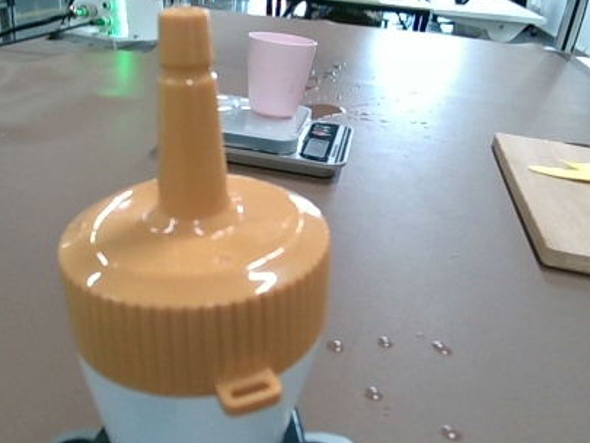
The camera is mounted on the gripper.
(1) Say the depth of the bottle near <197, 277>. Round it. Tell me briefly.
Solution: Somewhere near 9 cm.
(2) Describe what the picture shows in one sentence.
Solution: A white squeeze bottle with an orange nozzle cap is close to the camera on a brown table, with a pink cup on a digital scale, scattered water drops and a wooden board holding something yellow beyond it.
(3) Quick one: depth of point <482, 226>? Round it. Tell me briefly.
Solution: Roughly 53 cm from the viewpoint.
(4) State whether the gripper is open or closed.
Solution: Can't tell; the bottle blocks the view
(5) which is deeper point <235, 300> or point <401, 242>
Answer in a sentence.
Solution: Point <401, 242>, it's more distant.
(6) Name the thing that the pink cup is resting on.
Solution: A digital scale
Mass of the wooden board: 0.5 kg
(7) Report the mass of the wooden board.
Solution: The wooden board has a mass of 0.5 kg.
